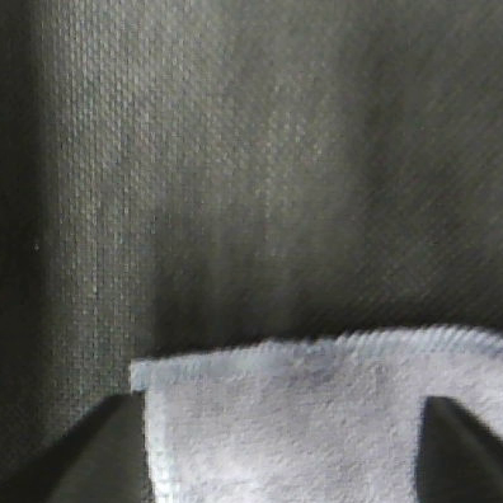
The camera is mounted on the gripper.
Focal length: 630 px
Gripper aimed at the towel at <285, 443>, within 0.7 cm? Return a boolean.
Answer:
false
